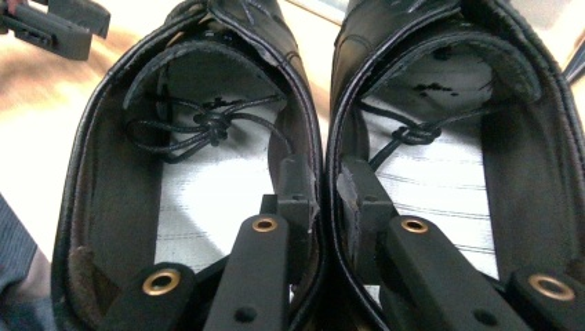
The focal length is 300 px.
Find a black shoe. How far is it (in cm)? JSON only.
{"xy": [185, 192], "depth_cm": 19.6}
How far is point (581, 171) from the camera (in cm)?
9.6
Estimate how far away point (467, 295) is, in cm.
5.1
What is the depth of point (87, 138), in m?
0.119
